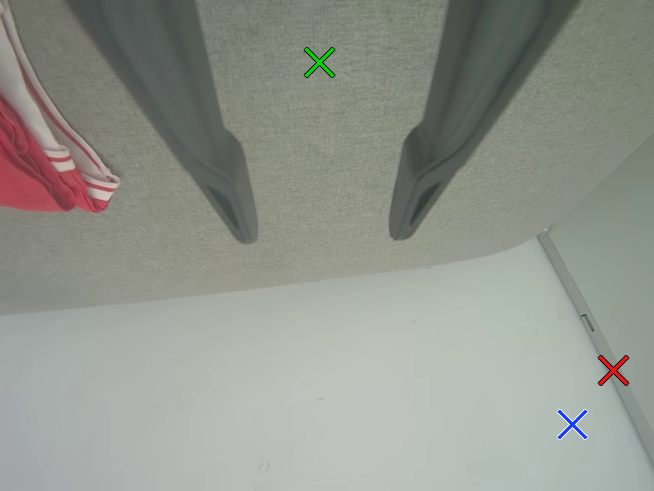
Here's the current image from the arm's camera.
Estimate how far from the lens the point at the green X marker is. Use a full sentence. From where the picture was taken, the point at the green X marker is about 21.4 cm away.
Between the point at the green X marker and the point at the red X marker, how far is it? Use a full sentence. The straight-line distance between the point at the red X marker and the point at the green X marker is 79.1 cm.
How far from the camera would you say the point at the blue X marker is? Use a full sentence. The point at the blue X marker appears at a camera distance of 60.8 cm.
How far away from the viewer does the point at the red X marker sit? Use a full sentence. The camera sees the point at the red X marker at a depth of 64.5 cm.
